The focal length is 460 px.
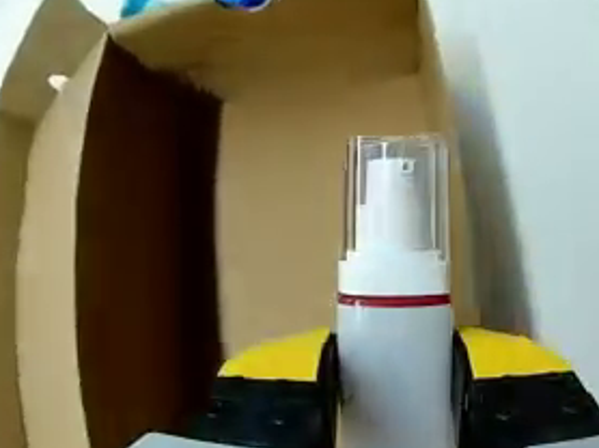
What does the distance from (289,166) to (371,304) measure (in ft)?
0.512

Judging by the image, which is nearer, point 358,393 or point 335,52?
point 358,393

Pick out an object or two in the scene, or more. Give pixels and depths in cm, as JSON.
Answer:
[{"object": "white pump bottle", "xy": [395, 362], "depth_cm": 10.5}, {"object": "open shoe box", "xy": [134, 266], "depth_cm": 21.1}]

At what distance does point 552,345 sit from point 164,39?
0.807 feet

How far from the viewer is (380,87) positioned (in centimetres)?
24.8

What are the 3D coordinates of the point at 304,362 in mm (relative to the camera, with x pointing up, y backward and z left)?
(-32, -102, 0)

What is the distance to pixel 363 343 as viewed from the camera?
108mm

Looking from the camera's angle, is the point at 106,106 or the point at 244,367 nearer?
the point at 244,367

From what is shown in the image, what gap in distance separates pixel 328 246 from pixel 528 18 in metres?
0.186

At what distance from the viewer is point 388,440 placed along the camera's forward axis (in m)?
0.104

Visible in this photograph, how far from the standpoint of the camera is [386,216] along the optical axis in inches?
4.38

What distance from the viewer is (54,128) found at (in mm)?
239

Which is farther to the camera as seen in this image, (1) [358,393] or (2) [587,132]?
(2) [587,132]

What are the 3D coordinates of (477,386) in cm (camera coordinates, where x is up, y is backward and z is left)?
(-3.5, -8.4, -3.4)

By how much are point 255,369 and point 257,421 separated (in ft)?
0.066

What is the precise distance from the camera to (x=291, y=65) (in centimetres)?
23.5

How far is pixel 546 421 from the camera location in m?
0.067

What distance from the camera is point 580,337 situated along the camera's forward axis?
0.198 metres
